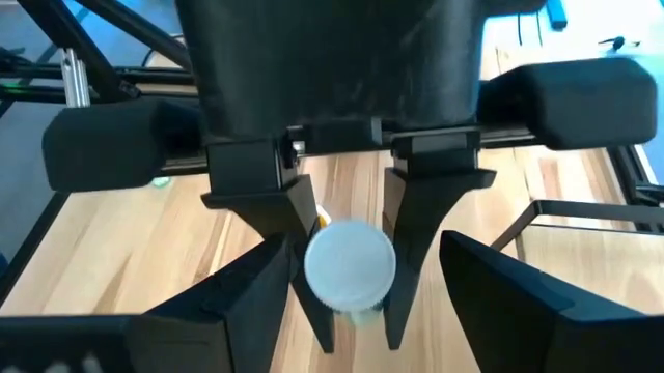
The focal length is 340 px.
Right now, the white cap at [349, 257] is 0.5 in from the gripper tips.
